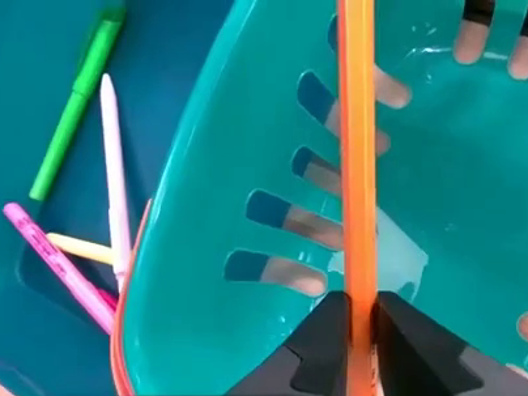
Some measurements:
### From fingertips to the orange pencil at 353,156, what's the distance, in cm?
approx 3.9 cm

